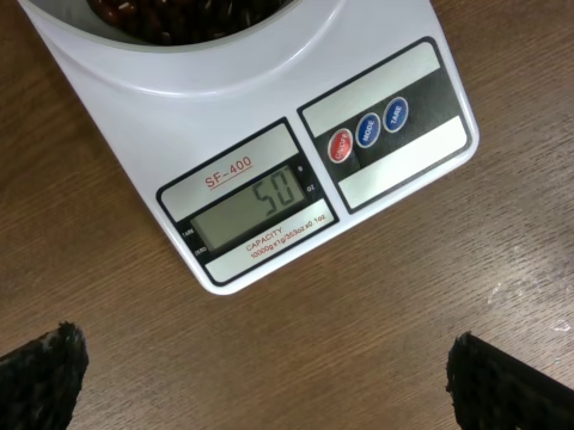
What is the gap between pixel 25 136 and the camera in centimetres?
18.5

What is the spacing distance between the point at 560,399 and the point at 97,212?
0.635ft

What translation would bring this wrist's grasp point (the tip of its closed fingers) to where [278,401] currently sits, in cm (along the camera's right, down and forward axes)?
(-0.1, 7.1, 12.2)

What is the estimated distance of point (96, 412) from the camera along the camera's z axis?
20.9 centimetres

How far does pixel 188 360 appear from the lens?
209 millimetres

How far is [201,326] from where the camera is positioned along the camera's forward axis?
8.14 inches

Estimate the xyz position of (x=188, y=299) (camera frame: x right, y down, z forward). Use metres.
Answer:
(-0.052, 0.045, 0.204)

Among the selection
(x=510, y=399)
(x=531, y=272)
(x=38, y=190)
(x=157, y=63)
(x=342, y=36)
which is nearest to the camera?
(x=510, y=399)

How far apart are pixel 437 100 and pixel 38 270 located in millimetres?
213

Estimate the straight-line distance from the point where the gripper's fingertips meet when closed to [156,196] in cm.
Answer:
10.4

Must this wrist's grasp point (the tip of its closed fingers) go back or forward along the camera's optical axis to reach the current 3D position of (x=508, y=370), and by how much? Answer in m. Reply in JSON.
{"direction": "back", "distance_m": 0.017}

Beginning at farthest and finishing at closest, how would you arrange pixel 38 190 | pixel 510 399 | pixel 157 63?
1. pixel 38 190
2. pixel 157 63
3. pixel 510 399

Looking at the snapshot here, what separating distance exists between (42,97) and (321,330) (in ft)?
0.606

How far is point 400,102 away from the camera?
0.583 ft

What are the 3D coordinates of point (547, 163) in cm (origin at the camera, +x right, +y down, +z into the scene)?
(13.8, -2.8, 20.9)

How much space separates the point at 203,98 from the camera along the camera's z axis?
16.4 centimetres

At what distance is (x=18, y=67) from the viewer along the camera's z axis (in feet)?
0.592

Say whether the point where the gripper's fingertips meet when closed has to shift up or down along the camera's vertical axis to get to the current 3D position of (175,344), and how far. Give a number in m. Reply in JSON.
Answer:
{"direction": "down", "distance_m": 0.036}

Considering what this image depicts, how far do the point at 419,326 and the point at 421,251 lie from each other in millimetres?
43

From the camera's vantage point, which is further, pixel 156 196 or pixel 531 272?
pixel 531 272

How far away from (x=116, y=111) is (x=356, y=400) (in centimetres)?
19.6

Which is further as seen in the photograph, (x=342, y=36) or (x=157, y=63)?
(x=342, y=36)

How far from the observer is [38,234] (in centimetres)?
19.2

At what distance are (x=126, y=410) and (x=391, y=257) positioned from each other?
16.8cm

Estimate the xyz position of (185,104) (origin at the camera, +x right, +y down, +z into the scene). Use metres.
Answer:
(-0.043, -0.047, 0.164)

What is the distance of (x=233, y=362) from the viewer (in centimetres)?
21.1

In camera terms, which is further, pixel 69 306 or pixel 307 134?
pixel 69 306
